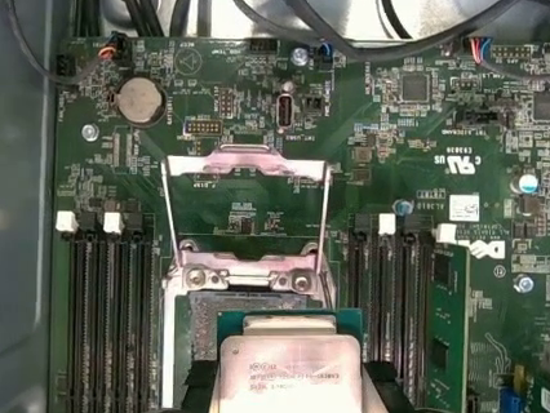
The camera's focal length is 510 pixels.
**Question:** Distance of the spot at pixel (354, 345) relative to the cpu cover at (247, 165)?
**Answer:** My estimate is 3.8in.

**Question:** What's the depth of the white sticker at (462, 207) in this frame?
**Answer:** Somewhere near 9.0in.

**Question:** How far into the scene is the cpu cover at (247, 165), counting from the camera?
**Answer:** Looks like 8.9in.

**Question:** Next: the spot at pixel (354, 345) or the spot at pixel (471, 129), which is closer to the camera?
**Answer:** The spot at pixel (354, 345) is closer to the camera.

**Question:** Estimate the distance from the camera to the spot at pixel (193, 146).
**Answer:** 9.0in from the camera.

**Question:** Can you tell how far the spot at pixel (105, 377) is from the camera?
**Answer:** Approximately 9.1in.

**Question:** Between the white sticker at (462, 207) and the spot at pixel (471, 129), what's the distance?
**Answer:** That's roughly 1.4in.

